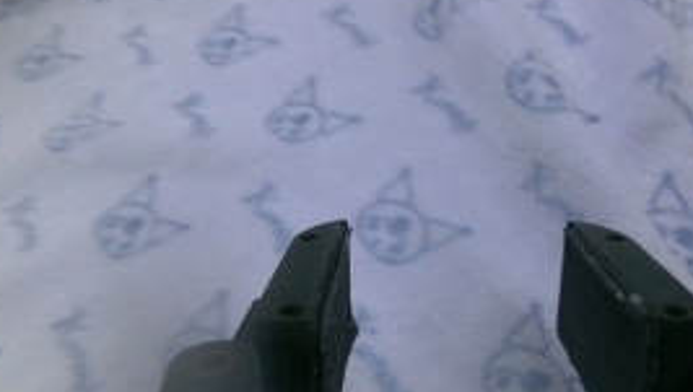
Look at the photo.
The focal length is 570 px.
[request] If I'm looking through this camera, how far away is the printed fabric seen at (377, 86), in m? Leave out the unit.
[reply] 0.202
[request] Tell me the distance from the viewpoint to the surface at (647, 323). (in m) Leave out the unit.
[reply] 0.066
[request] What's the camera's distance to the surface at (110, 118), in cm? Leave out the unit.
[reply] 23.1
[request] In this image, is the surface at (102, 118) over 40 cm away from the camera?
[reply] no
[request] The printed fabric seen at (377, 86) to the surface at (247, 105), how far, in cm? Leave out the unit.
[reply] 4.9
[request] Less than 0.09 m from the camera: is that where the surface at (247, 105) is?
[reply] no
